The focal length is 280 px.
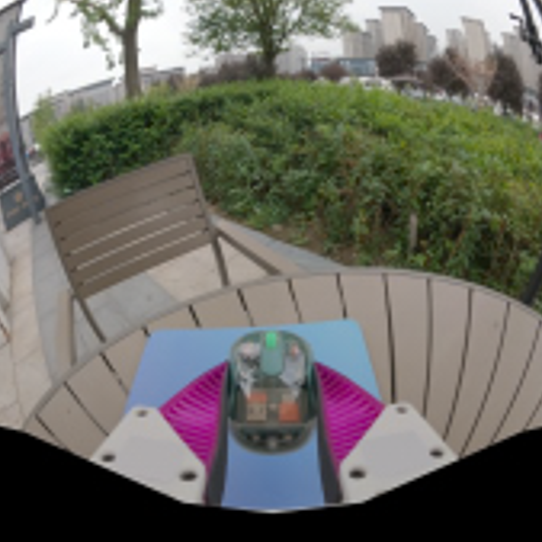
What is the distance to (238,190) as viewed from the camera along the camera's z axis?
2.166 metres

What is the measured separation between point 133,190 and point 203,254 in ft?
3.888

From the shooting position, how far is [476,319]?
29.8 cm

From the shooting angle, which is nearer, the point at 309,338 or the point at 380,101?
the point at 309,338

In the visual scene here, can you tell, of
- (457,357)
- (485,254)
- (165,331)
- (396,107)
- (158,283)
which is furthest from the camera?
(396,107)

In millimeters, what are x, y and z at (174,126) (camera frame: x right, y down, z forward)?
(-1119, -1655, 2801)

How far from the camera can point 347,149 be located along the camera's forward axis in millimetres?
1629

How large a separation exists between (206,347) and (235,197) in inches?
78.93

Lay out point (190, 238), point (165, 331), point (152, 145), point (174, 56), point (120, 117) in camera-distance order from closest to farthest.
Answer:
point (165, 331), point (190, 238), point (120, 117), point (152, 145), point (174, 56)

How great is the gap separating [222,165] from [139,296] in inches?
50.91

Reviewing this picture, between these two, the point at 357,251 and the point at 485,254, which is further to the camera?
the point at 357,251

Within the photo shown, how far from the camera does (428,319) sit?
31.6 cm

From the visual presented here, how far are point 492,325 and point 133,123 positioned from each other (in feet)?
10.821

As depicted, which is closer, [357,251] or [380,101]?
[357,251]

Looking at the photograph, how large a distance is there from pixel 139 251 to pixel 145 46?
202.02 inches

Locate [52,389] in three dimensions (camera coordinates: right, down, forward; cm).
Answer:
(-29.0, 16.2, 25.7)

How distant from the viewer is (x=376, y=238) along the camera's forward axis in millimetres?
1613

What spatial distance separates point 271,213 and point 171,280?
0.896 meters

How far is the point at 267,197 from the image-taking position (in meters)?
2.142

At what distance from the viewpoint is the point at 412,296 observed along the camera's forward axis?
353 millimetres

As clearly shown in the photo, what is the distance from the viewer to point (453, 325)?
0.982ft

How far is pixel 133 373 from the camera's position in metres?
0.291

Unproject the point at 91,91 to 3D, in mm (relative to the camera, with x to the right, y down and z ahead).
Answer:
(-3092, -3014, 3253)
